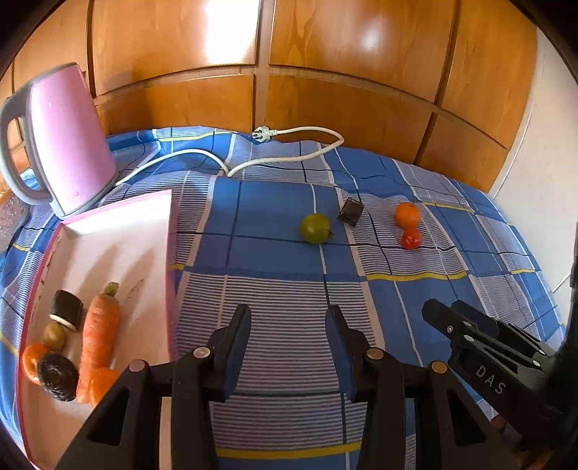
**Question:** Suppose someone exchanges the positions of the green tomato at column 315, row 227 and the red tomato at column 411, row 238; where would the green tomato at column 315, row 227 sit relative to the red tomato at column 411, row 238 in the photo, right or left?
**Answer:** Right.

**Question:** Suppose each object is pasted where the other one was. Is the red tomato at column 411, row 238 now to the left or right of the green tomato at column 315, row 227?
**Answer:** Left.

